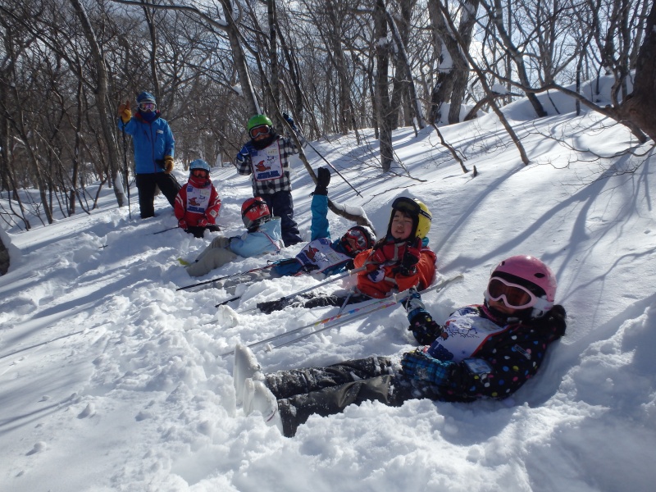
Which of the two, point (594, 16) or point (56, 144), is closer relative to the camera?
point (594, 16)

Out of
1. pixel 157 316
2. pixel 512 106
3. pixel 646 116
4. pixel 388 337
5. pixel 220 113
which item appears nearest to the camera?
pixel 646 116

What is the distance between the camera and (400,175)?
634 cm

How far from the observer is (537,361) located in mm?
2316

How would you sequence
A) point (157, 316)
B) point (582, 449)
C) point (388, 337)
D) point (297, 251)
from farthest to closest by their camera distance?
point (297, 251) > point (157, 316) > point (388, 337) > point (582, 449)

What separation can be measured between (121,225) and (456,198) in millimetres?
5171

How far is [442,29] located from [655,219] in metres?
4.76

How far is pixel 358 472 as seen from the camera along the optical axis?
165cm

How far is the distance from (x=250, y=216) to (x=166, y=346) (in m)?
2.90

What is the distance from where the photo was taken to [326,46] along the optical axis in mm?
15383

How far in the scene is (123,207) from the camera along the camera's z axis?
27.6ft

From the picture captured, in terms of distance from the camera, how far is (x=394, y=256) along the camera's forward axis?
3916 millimetres

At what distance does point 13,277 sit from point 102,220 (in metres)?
2.44

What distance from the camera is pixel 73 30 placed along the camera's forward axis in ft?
33.0

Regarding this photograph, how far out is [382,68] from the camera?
7.68 metres

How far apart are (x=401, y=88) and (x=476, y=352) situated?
282 inches

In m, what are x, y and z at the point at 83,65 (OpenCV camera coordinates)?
(-6.17, -4.56, 11.14)

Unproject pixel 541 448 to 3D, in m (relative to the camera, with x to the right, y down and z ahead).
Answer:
(0.83, 0.79, 1.73)

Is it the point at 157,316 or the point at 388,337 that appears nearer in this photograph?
the point at 388,337

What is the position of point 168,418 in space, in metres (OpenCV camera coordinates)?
(-0.73, 0.79, 2.04)

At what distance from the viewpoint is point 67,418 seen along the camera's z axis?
209 centimetres

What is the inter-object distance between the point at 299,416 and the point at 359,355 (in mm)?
752
